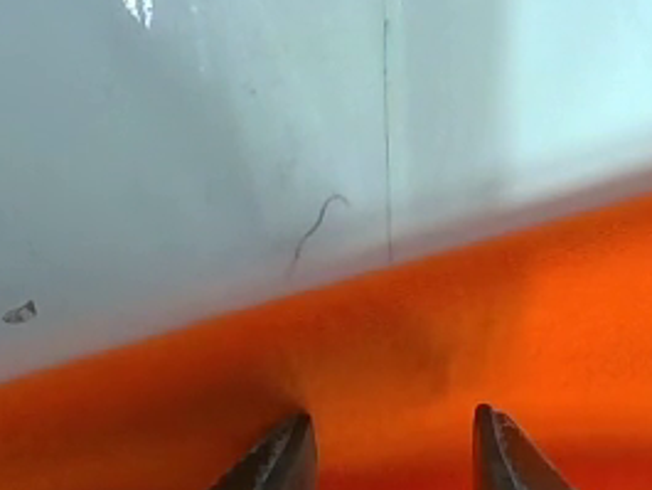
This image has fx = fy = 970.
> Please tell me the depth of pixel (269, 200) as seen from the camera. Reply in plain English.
Looking through the camera, pixel (269, 200) is about 0.131m away.
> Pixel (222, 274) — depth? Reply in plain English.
Pixel (222, 274) is at a depth of 0.133m.
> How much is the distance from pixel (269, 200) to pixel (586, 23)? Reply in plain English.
The segment joining pixel (269, 200) and pixel (586, 23) has a length of 0.054m.
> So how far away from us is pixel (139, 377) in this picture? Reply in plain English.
From the viewpoint of this photo, pixel (139, 377) is 0.133m away.
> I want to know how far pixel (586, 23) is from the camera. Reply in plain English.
Pixel (586, 23) has a depth from the camera of 0.141m.
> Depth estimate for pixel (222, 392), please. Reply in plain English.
The image puts pixel (222, 392) at a depth of 0.139m.
